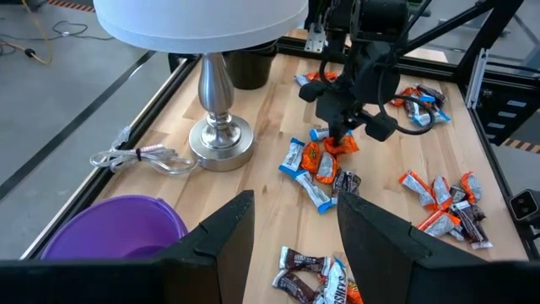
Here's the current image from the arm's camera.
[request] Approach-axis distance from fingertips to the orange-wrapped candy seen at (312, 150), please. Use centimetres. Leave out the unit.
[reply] 42.1
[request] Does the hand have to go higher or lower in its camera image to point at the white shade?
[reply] up
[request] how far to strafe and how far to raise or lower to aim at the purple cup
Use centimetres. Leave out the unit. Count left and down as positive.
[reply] (21.0, 16.9)
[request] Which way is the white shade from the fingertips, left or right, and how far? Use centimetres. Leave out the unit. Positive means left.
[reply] 9.0
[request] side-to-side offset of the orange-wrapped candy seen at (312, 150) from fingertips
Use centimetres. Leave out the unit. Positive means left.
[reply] -6.8
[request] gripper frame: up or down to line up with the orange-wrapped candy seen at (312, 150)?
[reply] down
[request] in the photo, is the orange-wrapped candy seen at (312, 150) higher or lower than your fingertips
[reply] higher
